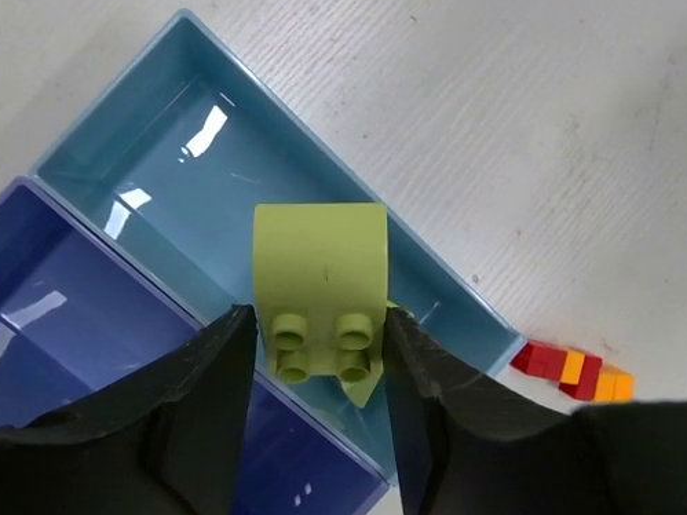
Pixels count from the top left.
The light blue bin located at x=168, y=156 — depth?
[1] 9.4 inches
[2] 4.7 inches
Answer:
1
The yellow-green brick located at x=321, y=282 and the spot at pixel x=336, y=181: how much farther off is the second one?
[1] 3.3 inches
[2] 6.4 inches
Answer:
1
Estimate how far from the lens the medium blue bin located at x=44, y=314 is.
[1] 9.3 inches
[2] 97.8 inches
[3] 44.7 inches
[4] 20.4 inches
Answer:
1
